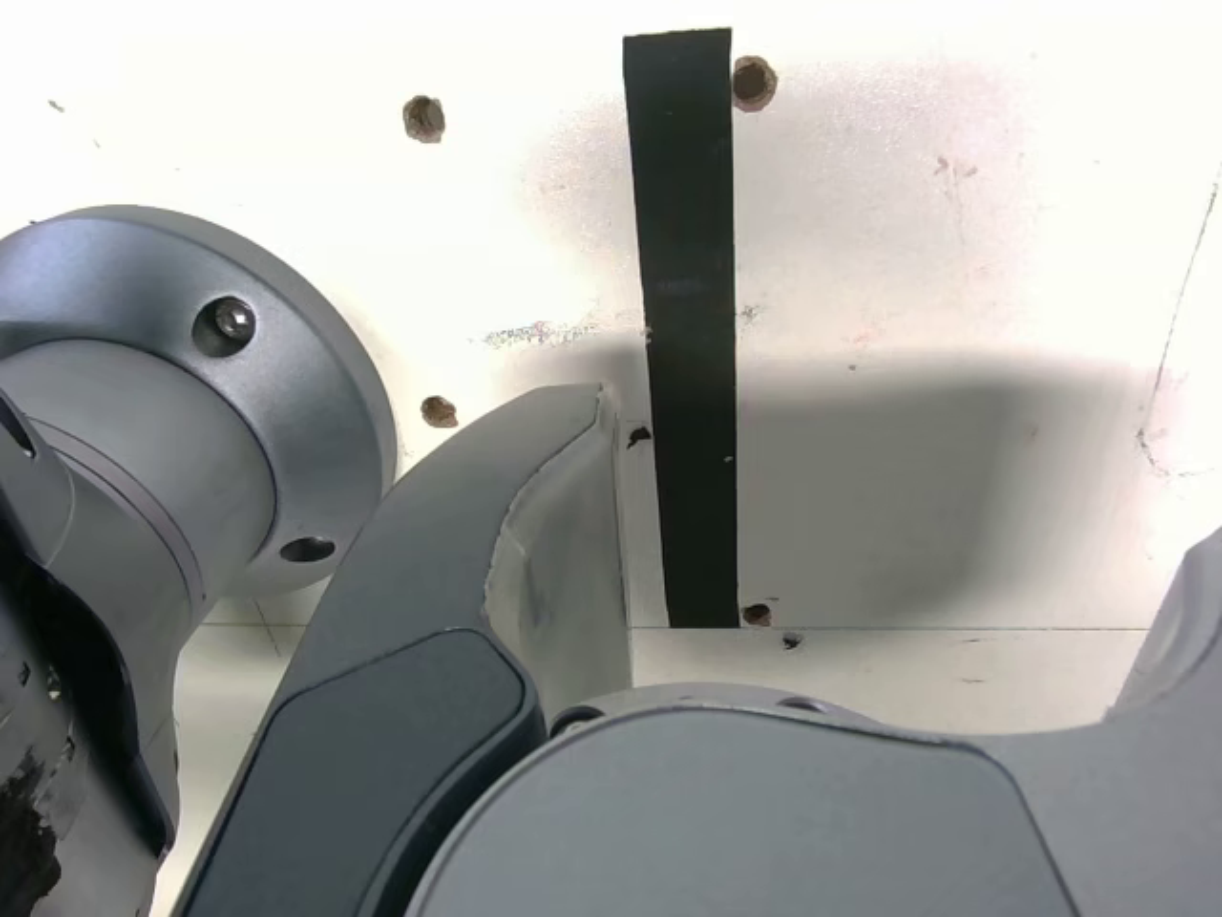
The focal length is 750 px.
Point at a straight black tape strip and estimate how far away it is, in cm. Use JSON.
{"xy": [676, 75], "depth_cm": 14.0}
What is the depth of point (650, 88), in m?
0.14
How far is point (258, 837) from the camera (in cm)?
6.0
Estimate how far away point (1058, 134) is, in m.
0.14
